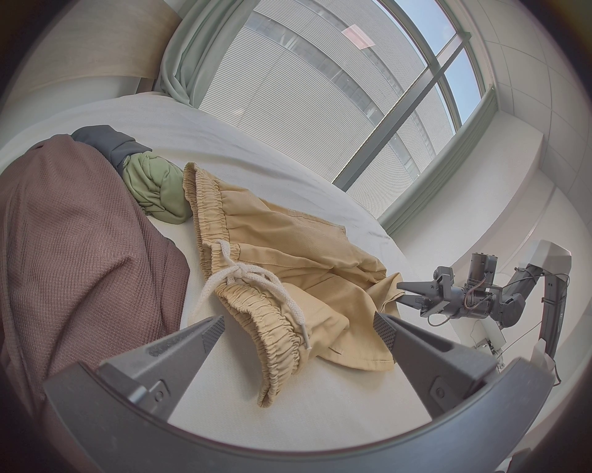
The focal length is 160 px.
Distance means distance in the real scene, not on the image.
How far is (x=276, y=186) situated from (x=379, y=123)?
1361mm

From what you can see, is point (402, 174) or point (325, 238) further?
point (402, 174)

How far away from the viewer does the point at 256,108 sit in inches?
34.30

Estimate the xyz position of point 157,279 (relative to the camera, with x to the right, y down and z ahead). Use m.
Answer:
(-0.130, 0.040, 0.118)

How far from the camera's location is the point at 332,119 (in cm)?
105.4

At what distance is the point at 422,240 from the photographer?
62.91 inches

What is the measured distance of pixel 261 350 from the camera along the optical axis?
0.10m

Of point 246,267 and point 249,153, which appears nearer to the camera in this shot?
point 246,267

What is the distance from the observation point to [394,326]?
2.72 inches

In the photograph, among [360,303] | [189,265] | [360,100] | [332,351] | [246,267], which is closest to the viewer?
[246,267]

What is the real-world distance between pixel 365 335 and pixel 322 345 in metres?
0.12

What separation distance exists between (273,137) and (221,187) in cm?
109.2

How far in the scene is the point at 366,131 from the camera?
1.17 metres

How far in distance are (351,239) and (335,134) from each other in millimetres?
1050

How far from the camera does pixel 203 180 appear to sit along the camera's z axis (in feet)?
0.56

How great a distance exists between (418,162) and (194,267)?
205.2 centimetres

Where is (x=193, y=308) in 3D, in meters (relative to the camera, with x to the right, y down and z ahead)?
(-0.102, 0.071, 0.133)

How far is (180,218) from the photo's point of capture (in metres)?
0.18

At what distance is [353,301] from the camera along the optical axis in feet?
0.77

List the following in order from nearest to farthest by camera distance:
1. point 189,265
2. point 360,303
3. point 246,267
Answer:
point 246,267, point 189,265, point 360,303

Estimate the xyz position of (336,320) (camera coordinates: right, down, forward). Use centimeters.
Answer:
(4.3, 8.7, 15.3)

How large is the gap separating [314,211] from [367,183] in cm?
122.6

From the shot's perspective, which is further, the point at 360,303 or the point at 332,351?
the point at 360,303
